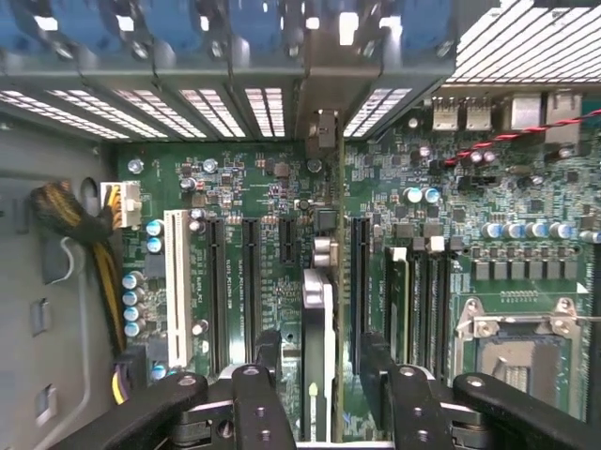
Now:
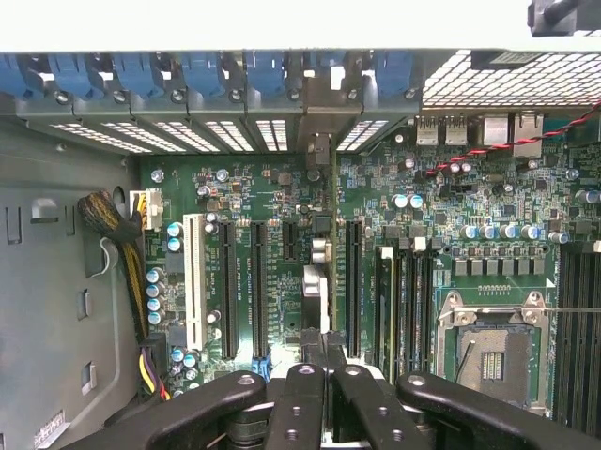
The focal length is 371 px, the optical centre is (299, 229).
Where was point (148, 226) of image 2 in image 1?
[123, 223]
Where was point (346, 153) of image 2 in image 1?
[352, 140]
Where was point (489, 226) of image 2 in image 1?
[514, 224]
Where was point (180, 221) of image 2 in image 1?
[161, 218]
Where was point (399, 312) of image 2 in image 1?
[412, 322]
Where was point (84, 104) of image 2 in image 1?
[18, 61]
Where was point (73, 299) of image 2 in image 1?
[27, 311]
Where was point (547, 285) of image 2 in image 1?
[579, 291]
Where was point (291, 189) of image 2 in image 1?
[289, 182]
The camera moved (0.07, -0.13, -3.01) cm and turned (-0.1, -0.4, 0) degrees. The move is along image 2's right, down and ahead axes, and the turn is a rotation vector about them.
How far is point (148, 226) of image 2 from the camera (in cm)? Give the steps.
Match in image 1: (123, 223)
Lens distortion: small
With the camera's turn undone = (123, 223) rotated by (0.1, 0.4, 0) degrees = (126, 222)
Parallax in x = 126 - 148 = -22 px
Pixels from centre = 126 - 299 = -173 px
Depth = (focal length · move right - pixels from centre · move ahead) / parallax = (371 · 0.07 - (-173) · (-3.01)) / (-22) = (25.97 - 520.73) / (-22) = -494.76 / (-22) = 22.5 cm
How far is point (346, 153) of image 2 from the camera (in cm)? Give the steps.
Match in image 1: (352, 140)
Lens distortion: small
With the camera's turn undone = (352, 140) rotated by (0.1, 0.4, 0) degrees = (355, 139)
Parallax in y = 139 - 153 = -14 px
Pixels from centre = 139 - 229 = -90 px
Depth = (focal length · move down - pixels from centre · move ahead) / parallax = (371 · (-0.13) - (-90) · (-3.01)) / (-14) = (-48.23 - 270.9) / (-14) = -319.13 / (-14) = 22.8 cm
